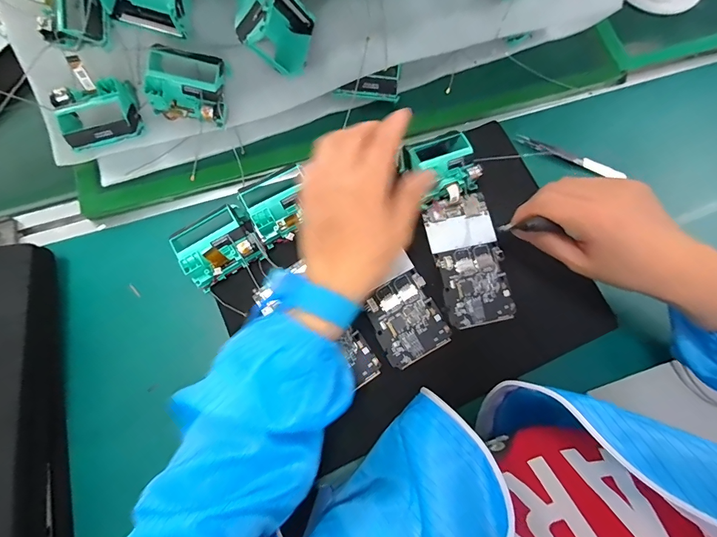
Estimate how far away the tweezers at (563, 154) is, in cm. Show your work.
Edges: (516, 136), (626, 178)
True span across the view: about 13.1 cm
Span in pixels = sqrt((626 - 516)^2 + (178 - 136)^2) = 118 px
Focal length: about 390 px
Distance = focal length * true span / span in pixels = 390 * 13.1 / 118 = 43.3 cm
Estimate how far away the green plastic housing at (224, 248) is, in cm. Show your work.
Edges: (180, 269), (252, 228)
True span across the view: about 7.6 cm
Span in pixels = sqrt((252 - 180)^2 + (269 - 228)^2) = 83 px
Distance = focal length * true span / span in pixels = 390 * 7.6 / 83 = 35.7 cm
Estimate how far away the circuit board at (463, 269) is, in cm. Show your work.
Edges: (453, 201), (485, 325)
True span across the view: about 12.6 cm
Span in pixels = sqrt((485 - 453)^2 + (325 - 201)^2) = 128 px
Distance = focal length * true span / span in pixels = 390 * 12.6 / 128 = 38.4 cm
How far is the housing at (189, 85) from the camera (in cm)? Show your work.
Edges: (172, 48), (172, 120)
True span across the view: about 7.0 cm
Span in pixels = 120 - 48 = 72 px
Distance = focal length * true span / span in pixels = 390 * 7.0 / 72 = 37.9 cm
